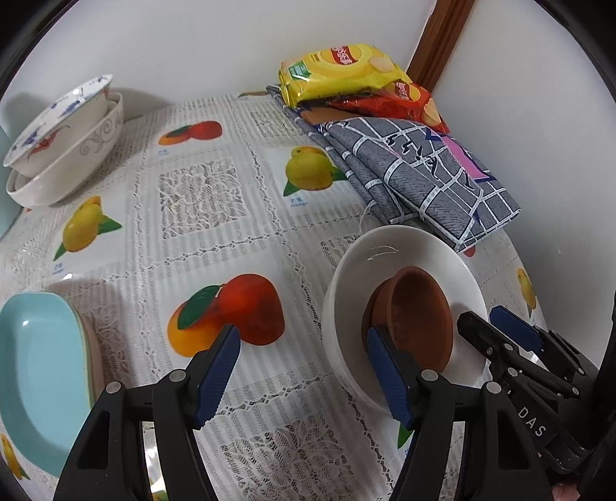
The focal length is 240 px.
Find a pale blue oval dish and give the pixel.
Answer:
(39, 378)

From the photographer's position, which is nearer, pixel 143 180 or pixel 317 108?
pixel 143 180

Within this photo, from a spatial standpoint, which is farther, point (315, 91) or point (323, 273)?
point (315, 91)

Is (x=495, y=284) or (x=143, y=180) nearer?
(x=143, y=180)

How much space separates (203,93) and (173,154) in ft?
0.599

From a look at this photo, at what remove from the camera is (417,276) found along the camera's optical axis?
0.450 feet

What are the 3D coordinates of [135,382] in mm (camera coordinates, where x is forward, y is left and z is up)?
(120, 118, -80)

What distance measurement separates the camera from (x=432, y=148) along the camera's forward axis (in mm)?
250

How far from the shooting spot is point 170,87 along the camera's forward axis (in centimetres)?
25.1

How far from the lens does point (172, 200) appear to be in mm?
188

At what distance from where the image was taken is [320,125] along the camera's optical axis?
0.263 metres

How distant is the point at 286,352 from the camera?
15.4cm

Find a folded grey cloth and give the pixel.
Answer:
(416, 170)

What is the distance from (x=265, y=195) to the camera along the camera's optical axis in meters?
0.210

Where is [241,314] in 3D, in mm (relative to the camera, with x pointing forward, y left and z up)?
(159, 44, -32)

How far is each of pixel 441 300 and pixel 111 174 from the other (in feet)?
1.120

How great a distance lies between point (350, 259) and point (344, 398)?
0.098 m

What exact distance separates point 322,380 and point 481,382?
16.7 centimetres

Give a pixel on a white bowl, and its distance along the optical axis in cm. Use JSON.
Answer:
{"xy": [389, 251], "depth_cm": 14.9}

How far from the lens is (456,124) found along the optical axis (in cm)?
38.1
